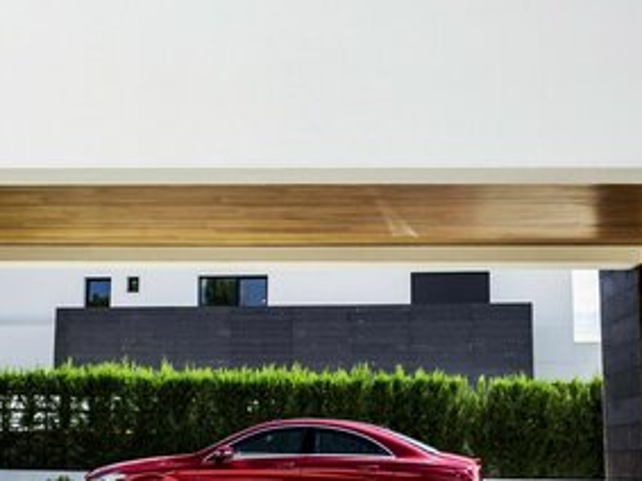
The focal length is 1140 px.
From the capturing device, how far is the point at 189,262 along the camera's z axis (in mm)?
9187

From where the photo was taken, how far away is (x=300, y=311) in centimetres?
2575

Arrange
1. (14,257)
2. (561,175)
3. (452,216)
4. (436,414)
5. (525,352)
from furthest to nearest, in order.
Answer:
(525,352), (436,414), (14,257), (452,216), (561,175)

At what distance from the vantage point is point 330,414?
19674 millimetres

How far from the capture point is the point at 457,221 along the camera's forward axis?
767cm

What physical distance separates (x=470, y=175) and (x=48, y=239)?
142 inches

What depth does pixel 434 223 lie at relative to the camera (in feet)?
25.4

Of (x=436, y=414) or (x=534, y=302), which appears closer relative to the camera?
(x=436, y=414)

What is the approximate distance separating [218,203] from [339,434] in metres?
5.33

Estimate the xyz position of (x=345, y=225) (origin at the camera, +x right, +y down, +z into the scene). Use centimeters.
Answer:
(17, -10, 778)

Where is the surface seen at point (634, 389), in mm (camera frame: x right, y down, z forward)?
(2449, 1169, 9132)

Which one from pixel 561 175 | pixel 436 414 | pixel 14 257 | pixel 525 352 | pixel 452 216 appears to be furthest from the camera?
pixel 525 352

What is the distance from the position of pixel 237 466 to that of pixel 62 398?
943 centimetres

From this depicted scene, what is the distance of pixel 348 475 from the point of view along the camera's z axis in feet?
37.7

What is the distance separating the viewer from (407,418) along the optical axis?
64.8 feet

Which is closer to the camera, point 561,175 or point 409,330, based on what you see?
point 561,175

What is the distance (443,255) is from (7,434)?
43.9 feet

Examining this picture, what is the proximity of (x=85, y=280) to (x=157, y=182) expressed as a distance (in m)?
23.5

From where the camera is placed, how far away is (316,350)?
25590 mm

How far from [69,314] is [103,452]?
24.2 feet

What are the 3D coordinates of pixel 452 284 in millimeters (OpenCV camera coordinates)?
(3155, 1073, 27786)

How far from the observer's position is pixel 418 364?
83.2 feet

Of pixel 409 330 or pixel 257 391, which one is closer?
pixel 257 391
